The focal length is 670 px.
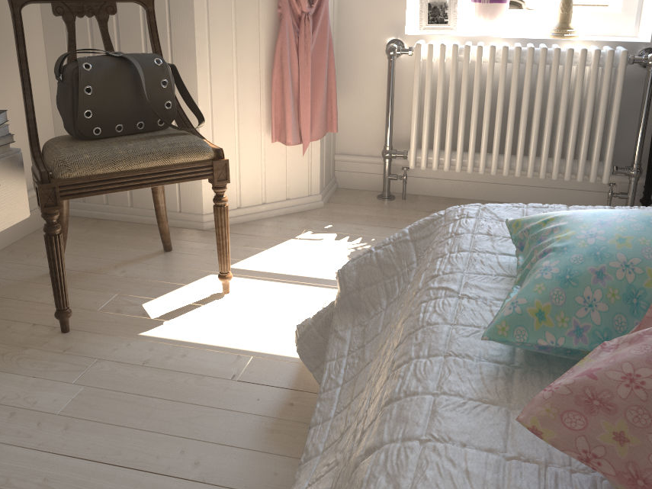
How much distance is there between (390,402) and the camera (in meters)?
0.77

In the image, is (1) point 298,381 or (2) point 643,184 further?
(2) point 643,184

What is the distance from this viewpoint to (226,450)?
1.42 m

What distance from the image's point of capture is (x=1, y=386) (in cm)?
161

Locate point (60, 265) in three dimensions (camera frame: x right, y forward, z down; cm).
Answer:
(-70, 177, 5)

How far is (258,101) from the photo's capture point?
2.51m

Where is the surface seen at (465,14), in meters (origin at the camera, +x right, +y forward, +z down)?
(0.61, 2.89, -1.01)

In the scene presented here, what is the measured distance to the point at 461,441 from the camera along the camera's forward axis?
2.20 ft

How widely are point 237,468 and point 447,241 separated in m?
0.62

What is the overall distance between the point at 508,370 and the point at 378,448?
19 cm

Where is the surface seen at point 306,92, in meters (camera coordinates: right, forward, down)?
(-0.08, 2.54, -0.58)

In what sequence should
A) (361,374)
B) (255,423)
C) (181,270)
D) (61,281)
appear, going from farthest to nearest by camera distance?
(181,270)
(61,281)
(255,423)
(361,374)

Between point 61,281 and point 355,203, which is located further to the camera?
point 355,203

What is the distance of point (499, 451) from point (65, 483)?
0.98 metres

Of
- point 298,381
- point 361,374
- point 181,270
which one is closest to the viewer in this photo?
point 361,374

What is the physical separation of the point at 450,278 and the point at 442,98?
178 cm

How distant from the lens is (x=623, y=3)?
273 centimetres

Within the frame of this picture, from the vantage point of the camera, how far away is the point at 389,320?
121cm

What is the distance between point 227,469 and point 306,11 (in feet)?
5.51

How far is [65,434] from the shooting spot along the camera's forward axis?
1.46 metres

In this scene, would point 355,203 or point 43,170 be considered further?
point 355,203

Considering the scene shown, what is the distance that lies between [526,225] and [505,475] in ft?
1.50

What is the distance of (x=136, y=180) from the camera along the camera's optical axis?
1819 millimetres
